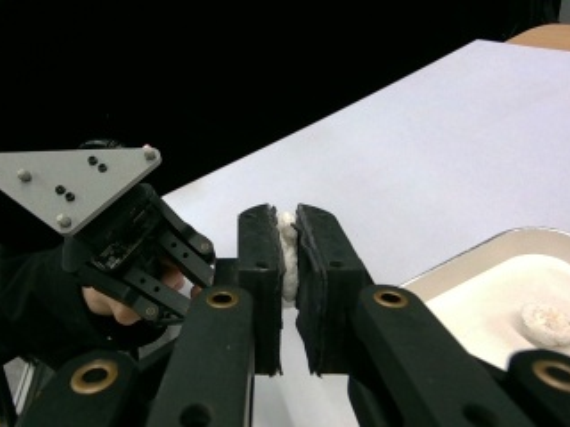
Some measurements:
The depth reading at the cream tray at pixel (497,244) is 26 cm.
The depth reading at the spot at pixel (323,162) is 46 cm.
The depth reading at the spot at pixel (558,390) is 5 cm.
